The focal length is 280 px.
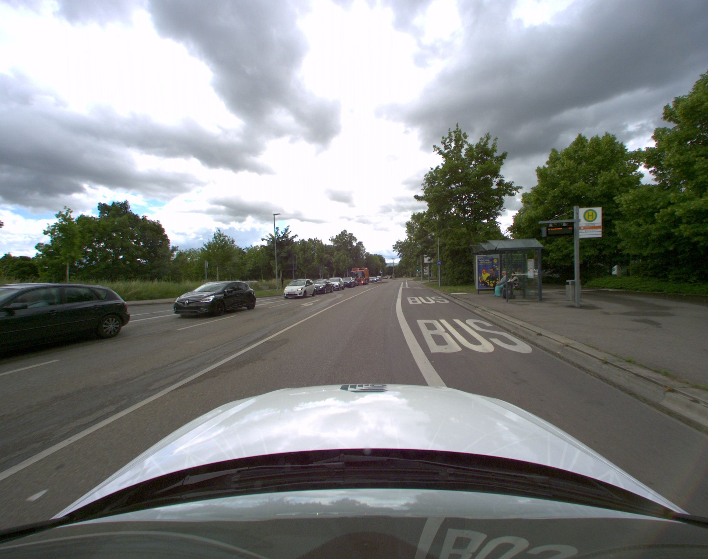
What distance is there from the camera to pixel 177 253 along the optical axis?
1127 inches

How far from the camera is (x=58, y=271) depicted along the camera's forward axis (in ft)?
81.6

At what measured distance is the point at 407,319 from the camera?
938 cm

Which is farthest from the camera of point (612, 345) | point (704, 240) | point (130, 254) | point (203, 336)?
point (130, 254)

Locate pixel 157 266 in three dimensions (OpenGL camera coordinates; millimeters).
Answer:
(-20379, 1298, -29864)

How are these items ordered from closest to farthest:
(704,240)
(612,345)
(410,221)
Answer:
(612,345) → (704,240) → (410,221)

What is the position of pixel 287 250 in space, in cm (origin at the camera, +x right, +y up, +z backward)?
(-694, 308, -3003)

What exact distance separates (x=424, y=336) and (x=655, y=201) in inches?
638

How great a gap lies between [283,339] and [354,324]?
248 centimetres

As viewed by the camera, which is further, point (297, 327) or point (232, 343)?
point (297, 327)

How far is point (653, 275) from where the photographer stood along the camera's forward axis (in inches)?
630

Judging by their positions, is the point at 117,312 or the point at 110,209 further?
the point at 110,209

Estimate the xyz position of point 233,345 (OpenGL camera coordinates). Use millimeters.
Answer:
(-2684, -1451, -6426)

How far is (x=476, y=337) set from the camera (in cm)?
655

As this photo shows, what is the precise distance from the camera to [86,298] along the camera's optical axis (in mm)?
7477

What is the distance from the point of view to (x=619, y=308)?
8.91m

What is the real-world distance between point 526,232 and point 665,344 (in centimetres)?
2195

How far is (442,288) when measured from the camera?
23049mm

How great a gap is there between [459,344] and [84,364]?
22.9 feet

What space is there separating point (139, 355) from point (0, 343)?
8.14 ft

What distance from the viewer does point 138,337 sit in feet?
23.9

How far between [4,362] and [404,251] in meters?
69.4
